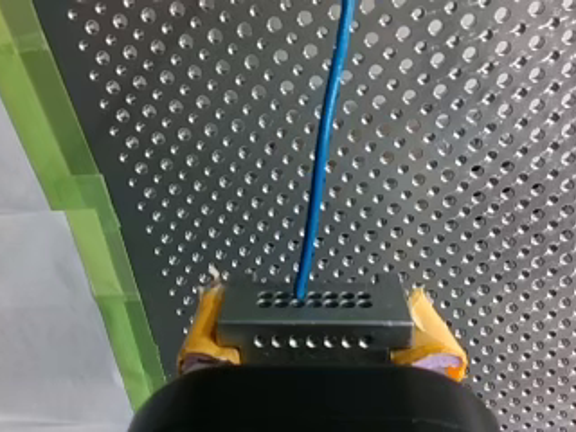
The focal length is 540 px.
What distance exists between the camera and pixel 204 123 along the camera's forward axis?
0.387m

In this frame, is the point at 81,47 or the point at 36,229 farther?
the point at 36,229

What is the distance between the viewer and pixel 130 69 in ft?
1.234

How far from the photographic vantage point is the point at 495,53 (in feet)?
1.125

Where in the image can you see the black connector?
(315, 312)

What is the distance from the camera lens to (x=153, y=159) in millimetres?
404

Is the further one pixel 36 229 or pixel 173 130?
pixel 36 229

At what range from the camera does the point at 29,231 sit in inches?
17.64

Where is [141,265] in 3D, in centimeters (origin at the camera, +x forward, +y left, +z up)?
(44.7, 12.0, -4.1)

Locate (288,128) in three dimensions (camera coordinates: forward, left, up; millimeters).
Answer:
(381, -1, 61)

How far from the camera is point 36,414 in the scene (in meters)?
0.557

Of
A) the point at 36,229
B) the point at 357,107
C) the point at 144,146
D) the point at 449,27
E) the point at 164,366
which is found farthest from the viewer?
the point at 164,366

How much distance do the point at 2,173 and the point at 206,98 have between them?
17.5cm

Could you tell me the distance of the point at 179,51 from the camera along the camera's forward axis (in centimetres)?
36.7

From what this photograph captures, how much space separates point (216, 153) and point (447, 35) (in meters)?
0.177

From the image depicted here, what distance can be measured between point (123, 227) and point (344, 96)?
0.202 m

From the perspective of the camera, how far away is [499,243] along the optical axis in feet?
1.312

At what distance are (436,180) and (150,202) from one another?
215 millimetres
